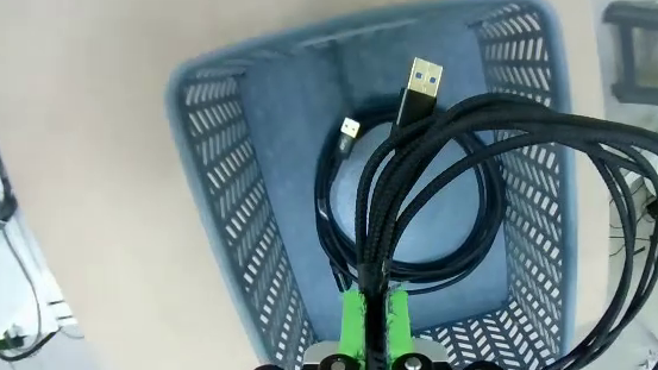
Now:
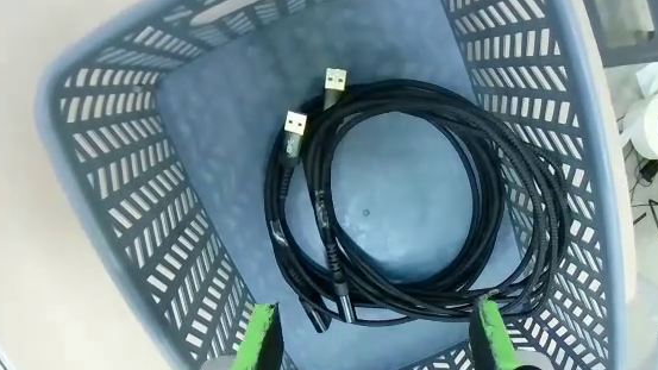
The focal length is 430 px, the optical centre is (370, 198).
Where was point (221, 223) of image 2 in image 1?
[274, 191]
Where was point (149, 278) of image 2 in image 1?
[226, 227]
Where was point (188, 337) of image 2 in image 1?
[245, 275]
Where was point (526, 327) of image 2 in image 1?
[501, 320]
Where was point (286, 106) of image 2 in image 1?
[344, 112]
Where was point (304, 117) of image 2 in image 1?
[357, 124]
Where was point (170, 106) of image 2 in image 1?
[250, 94]
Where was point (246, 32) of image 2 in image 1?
[322, 49]
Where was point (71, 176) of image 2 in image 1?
[186, 146]
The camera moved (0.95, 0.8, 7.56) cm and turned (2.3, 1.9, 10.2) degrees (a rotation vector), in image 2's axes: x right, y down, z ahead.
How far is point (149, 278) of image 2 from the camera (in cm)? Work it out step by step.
Match in image 1: (226, 227)
Lens distortion: too large to triangulate
Estimated depth: about 17.6 cm
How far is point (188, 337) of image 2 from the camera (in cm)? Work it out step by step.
Match in image 1: (245, 275)
Lens distortion: too large to triangulate
Estimated depth: about 19.0 cm
